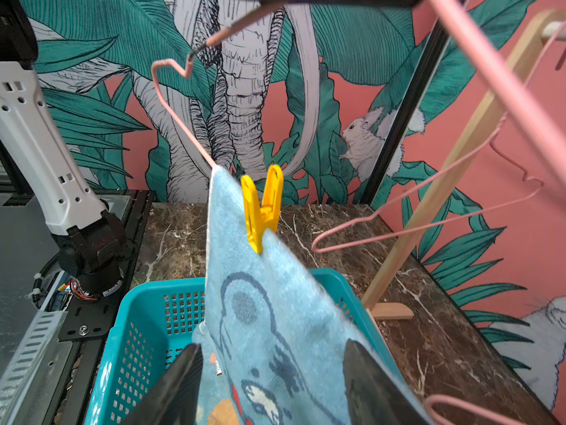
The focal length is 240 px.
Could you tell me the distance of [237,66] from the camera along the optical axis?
0.561 m

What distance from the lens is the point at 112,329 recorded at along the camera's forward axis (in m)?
0.275

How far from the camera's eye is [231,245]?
176 mm

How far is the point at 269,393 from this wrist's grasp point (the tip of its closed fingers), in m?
0.107

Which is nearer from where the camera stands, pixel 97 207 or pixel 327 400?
pixel 327 400

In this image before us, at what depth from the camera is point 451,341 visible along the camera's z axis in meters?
0.498

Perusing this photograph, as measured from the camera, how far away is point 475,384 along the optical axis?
43.9 cm

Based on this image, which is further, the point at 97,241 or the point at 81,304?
the point at 81,304

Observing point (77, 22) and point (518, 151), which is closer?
point (77, 22)

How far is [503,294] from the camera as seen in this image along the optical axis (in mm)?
526

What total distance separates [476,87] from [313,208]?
0.475 m

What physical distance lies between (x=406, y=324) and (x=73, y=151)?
863mm

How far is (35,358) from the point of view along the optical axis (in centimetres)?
31.7

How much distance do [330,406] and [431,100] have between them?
2.548ft

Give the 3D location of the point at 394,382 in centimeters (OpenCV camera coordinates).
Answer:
(3.3, 4.7, 7.2)

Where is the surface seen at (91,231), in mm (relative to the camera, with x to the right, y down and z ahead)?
(-285, 26, 336)

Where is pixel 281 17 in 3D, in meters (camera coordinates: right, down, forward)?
(-0.005, -0.399, 0.534)

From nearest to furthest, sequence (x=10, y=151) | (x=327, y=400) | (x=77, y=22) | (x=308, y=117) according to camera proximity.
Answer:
(x=327, y=400) → (x=10, y=151) → (x=77, y=22) → (x=308, y=117)

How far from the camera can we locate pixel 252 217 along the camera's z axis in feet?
0.462

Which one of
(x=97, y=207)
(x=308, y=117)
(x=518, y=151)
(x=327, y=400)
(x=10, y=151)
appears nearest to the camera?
(x=327, y=400)

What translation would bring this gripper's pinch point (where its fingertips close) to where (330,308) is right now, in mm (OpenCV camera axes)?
(28, -9, 24)

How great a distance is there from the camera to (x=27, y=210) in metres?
0.516

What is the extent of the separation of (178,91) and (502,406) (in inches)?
33.82

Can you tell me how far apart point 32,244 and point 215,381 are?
1.533 ft

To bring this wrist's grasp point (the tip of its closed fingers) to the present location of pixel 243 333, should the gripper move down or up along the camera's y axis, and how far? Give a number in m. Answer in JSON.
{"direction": "down", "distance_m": 0.036}

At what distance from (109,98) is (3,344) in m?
0.471

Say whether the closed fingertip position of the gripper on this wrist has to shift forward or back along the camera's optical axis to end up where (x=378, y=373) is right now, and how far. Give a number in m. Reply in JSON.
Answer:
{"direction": "back", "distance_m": 0.019}
